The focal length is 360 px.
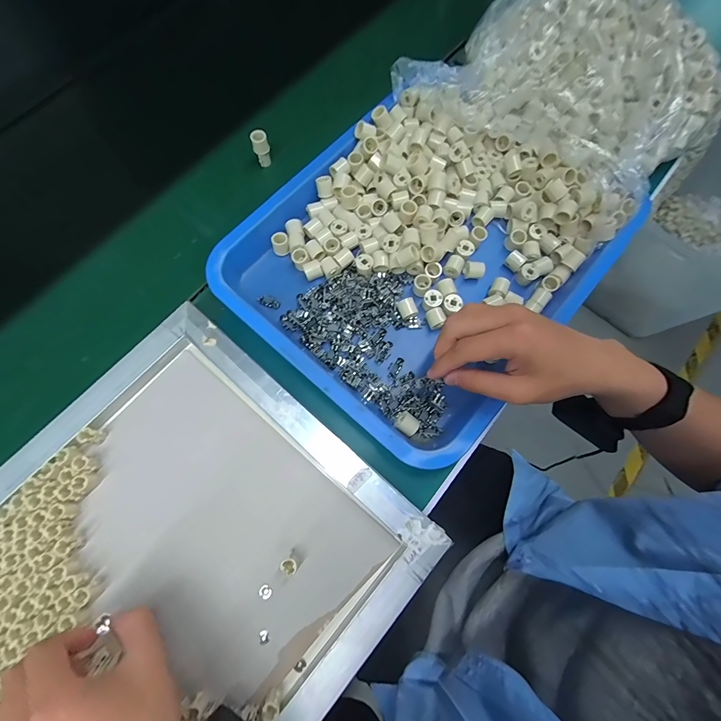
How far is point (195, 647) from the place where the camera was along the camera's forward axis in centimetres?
32.1

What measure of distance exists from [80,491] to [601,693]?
44.3 cm

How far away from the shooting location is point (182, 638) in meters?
0.322

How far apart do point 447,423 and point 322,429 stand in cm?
13.0

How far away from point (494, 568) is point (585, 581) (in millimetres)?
200

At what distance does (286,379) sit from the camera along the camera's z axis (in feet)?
1.309

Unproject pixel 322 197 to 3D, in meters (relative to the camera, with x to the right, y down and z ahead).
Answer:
(-0.046, -0.199, 0.434)

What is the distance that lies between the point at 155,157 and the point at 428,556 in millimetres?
813

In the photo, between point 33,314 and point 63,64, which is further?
point 63,64

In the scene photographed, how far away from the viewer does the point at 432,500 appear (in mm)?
357

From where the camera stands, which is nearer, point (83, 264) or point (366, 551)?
point (366, 551)

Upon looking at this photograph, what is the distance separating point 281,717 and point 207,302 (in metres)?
0.398

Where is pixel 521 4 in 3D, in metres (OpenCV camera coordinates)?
(0.197, -0.436, 0.435)

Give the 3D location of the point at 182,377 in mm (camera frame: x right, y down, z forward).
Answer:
(-192, 19, 383)

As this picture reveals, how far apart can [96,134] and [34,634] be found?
0.732 m

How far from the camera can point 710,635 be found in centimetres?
20.3

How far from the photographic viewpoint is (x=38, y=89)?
592 mm

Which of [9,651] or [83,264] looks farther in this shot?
[83,264]

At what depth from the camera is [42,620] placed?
306 millimetres

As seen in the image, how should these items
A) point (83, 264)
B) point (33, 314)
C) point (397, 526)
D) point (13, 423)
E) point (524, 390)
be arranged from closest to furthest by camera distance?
point (524, 390), point (397, 526), point (13, 423), point (33, 314), point (83, 264)

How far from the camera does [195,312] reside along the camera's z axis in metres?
0.386

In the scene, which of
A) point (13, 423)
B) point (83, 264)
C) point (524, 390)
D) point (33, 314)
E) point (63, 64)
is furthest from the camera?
point (63, 64)

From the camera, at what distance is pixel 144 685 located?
0.239m
